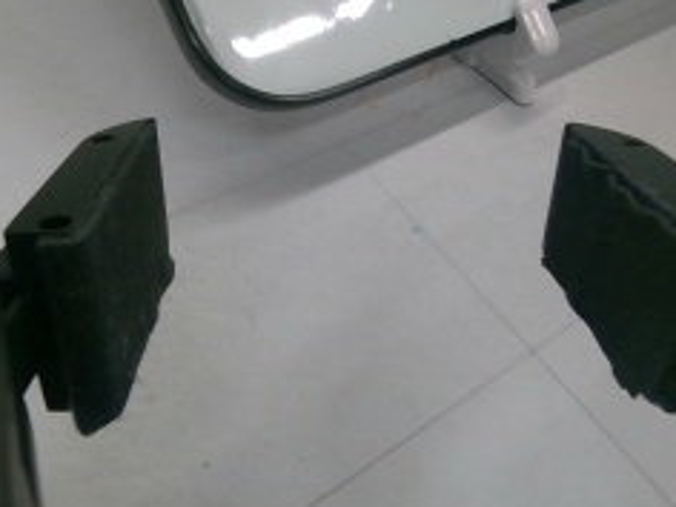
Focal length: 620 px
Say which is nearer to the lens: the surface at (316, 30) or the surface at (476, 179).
The surface at (316, 30) is nearer the lens.
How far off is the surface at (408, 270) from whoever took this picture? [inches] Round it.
7 inches, roughly.
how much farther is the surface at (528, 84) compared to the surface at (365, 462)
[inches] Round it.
About 3 inches.
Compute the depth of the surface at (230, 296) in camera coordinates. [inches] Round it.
Its depth is about 7 inches.
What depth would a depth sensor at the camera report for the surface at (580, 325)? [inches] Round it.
Its depth is about 7 inches.
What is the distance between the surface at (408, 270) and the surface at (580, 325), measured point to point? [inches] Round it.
2 inches or so.
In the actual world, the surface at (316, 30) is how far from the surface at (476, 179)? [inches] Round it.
They're about 3 inches apart.
